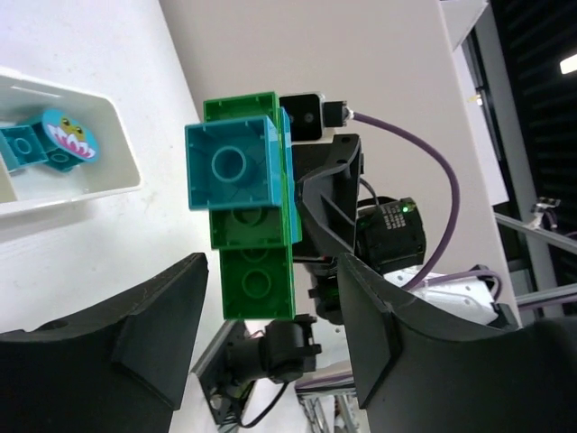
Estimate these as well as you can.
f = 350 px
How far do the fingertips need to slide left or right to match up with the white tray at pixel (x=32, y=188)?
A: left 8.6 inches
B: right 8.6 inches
A: left 8.6 inches

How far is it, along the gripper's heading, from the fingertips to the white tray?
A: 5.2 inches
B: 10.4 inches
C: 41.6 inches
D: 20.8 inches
A: 5.2 inches

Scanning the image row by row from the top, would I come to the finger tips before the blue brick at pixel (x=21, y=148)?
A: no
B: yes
A: no

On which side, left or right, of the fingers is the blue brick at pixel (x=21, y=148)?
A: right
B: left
B: left

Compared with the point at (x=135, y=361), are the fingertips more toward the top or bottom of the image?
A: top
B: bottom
A: top

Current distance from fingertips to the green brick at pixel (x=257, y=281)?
0.5 inches

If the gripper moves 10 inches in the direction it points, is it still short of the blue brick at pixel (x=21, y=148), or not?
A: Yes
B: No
B: No

